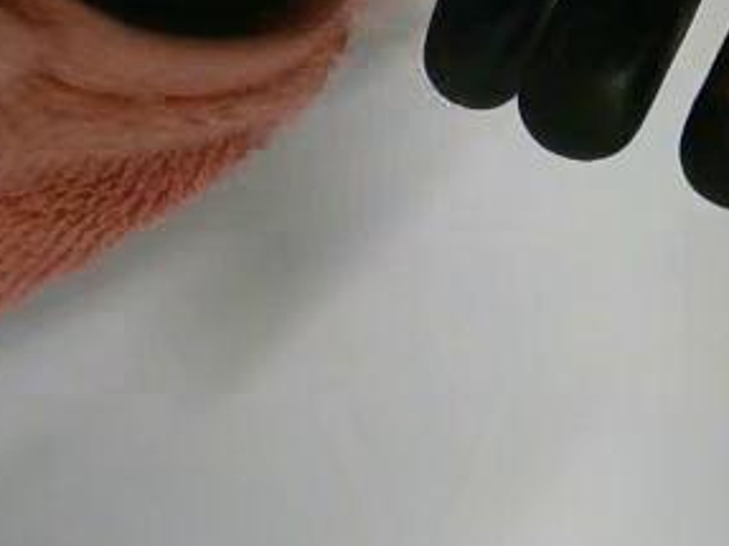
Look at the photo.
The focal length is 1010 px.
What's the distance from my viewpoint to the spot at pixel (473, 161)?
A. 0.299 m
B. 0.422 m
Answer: A
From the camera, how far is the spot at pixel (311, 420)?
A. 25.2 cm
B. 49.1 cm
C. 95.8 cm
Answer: A
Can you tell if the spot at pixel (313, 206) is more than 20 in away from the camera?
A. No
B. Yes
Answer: A
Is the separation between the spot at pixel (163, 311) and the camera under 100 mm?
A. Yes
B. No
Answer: B
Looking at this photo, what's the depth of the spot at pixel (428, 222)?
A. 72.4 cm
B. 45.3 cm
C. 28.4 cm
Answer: C
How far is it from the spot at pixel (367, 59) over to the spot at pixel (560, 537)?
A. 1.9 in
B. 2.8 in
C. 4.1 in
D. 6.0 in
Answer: D
